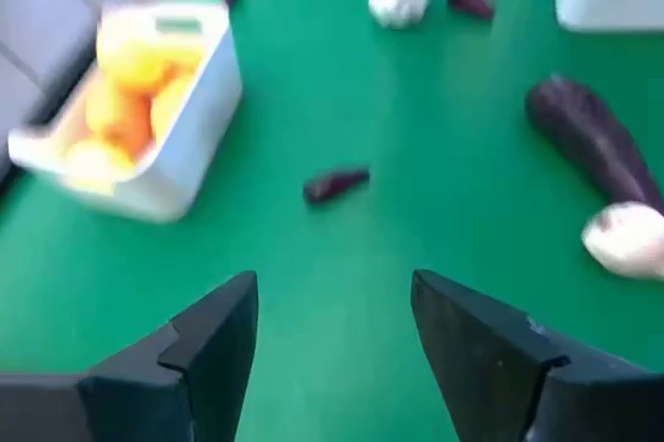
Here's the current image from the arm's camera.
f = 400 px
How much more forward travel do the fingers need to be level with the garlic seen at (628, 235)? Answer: 13.6 cm
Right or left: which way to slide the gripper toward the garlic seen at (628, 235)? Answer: right
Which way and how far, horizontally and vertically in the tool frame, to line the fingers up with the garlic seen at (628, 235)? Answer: 19.9 cm right, 3.6 cm down
